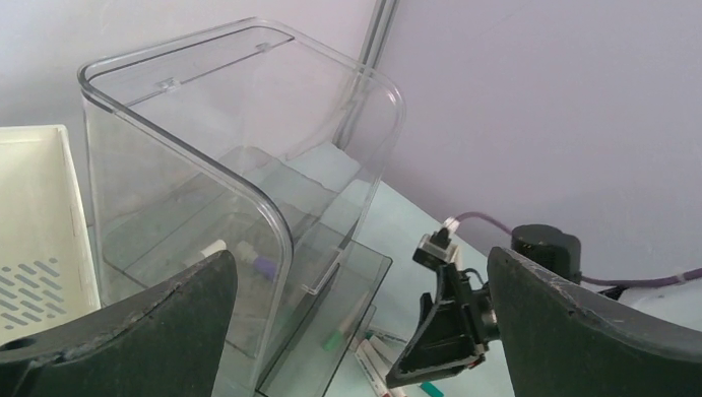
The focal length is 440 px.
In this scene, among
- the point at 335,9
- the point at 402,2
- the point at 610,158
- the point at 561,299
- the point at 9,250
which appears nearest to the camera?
the point at 561,299

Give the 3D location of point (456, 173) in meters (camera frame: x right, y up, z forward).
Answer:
(0.203, 0.049, 0.833)

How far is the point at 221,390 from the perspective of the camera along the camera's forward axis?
1.264 feet

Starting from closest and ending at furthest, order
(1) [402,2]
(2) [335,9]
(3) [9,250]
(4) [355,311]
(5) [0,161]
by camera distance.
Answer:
1. (5) [0,161]
2. (3) [9,250]
3. (4) [355,311]
4. (2) [335,9]
5. (1) [402,2]

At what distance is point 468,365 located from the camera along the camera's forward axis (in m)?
0.439

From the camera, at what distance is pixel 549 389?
98mm

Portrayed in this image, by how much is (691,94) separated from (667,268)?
26.6cm

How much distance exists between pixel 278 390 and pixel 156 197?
30.1cm

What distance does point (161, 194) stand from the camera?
28.7 centimetres

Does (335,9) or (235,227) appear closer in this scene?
(235,227)

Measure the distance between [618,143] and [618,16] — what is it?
181mm

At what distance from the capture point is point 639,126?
0.621 meters

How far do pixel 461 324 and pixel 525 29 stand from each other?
48.5cm

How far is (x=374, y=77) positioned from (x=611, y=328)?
39.5 centimetres

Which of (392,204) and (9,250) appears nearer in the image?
(9,250)

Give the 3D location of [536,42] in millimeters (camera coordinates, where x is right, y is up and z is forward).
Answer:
(289, 243, 669)

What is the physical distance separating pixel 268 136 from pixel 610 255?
0.587 metres

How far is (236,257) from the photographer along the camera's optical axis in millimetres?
283

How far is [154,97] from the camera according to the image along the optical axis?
0.300 meters

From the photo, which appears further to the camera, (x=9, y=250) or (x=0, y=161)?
(x=9, y=250)

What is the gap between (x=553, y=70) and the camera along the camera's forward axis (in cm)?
66.9

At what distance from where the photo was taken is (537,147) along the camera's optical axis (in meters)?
0.722

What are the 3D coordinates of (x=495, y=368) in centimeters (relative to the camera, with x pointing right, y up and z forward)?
(20.4, -24.0, 60.4)
